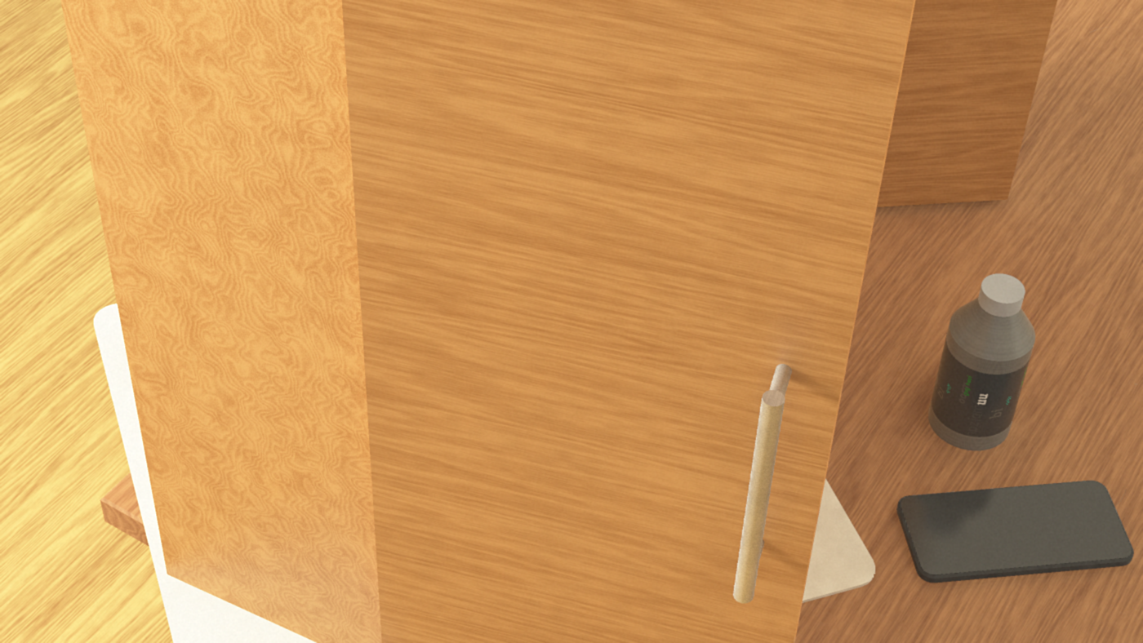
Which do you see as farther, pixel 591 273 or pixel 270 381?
pixel 270 381

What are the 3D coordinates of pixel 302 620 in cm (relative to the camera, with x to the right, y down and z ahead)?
(-17.5, 19.5, 126.1)

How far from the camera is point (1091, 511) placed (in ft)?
4.48

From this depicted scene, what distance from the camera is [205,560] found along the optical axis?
127.0cm

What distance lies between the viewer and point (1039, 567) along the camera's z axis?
1.33 meters

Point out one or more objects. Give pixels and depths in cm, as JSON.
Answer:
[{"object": "phone", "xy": [1013, 531], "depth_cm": 135.0}]

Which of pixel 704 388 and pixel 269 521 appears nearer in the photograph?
pixel 704 388

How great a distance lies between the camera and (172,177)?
40.49 inches

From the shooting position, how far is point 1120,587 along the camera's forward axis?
1.33 meters

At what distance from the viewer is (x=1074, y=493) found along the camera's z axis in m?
1.38

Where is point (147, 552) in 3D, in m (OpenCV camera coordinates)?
(-0.521, 0.284, 2.377)

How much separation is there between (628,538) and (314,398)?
194 millimetres

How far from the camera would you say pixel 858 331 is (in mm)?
1499

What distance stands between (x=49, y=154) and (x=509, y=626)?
1.95 metres

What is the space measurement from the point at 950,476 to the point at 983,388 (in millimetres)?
72

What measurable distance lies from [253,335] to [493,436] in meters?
0.15

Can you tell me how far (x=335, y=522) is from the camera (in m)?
1.17

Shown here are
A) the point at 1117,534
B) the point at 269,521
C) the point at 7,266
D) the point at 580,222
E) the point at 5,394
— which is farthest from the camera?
the point at 7,266
